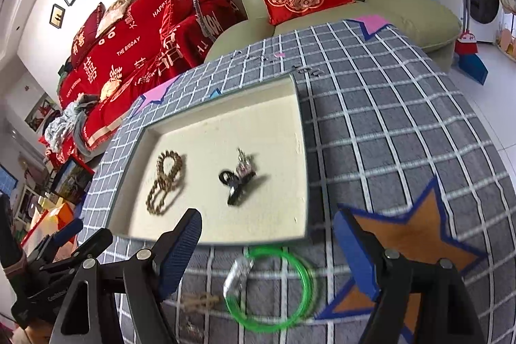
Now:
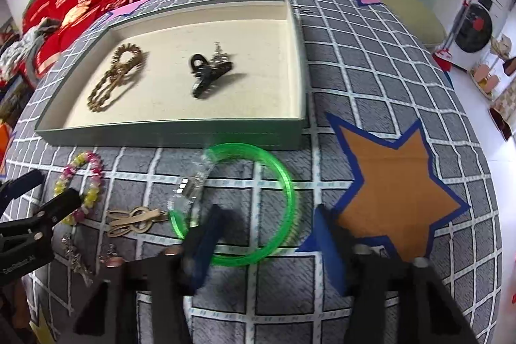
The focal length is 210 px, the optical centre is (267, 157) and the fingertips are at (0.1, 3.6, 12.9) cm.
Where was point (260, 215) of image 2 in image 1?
[287, 296]
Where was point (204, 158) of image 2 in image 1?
[244, 260]
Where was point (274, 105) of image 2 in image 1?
[292, 211]
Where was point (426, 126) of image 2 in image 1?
[443, 181]
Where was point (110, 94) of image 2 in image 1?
[163, 201]
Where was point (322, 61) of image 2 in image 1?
[335, 141]
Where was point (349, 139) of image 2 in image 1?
[361, 223]
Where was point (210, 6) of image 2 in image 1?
[227, 98]
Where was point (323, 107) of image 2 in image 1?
[336, 199]
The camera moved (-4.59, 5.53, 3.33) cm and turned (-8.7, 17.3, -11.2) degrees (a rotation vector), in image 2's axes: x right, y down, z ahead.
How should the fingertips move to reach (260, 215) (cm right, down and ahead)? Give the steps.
Same point in image 1: (287, 296)
Lens distortion: noticeable, but triangulation still works here
With the camera's turn undone = (287, 296) rotated by (8.7, -17.3, 11.2) degrees = (201, 253)
Parallax in x = 201 - 260 = -59 px
Pixels from centre = 201 - 267 = -66 px
Depth = (focal length * move right - pixels from centre * move ahead) / parallax = (210 * (-4.59) - (-66) * 3.33) / (-59) = (-963.9 - (-219.78)) / (-59) = -744.12 / (-59) = 12.6 cm
Right of the camera = (x - centre x) * depth / focal length = (260 - 267) * 12.6 / 210 = -0.4 cm
Down from the camera = (y - centre y) * depth / focal length = (215 - 157) * 12.6 / 210 = 3.5 cm
Offset = (right, down, depth) - fingertips = (-0.4, 3.5, 12.6) - (0.1, 3.6, 12.9) = (-0.5, -0.1, -0.3) cm
If I closed now, would that point be between the fingertips? yes
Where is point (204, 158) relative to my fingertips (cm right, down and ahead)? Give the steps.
Same point in image 1: (244, 260)
Lens distortion: too large to triangulate
Depth ~ 14.0 cm
Right of the camera = (x - centre x) * depth / focal length = (204 - 267) * 14.0 / 210 = -4.2 cm
Down from the camera = (y - centre y) * depth / focal length = (158 - 157) * 14.0 / 210 = 0.1 cm
Offset = (right, down, depth) - fingertips = (-4.2, 0.1, 14.0) - (0.1, 3.6, 12.9) = (-4.3, -3.5, 1.1) cm
If I closed now, would that point be between the fingertips? no
